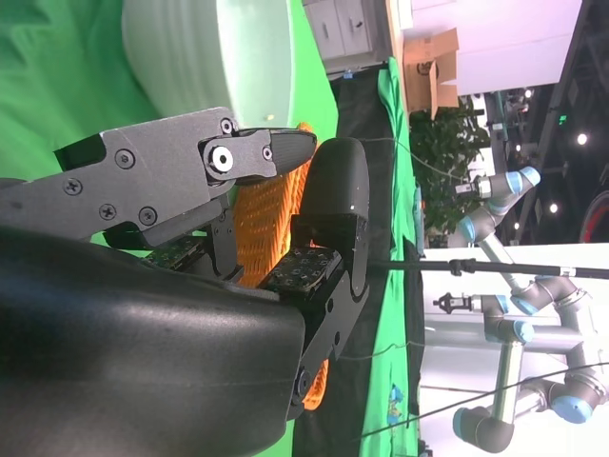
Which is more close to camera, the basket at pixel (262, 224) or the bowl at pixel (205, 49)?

bowl

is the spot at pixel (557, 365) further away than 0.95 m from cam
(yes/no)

Yes

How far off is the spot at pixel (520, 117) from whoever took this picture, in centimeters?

511.3

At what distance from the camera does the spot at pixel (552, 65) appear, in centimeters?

240.4

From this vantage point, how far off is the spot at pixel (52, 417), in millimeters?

61

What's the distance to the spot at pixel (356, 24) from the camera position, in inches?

79.6

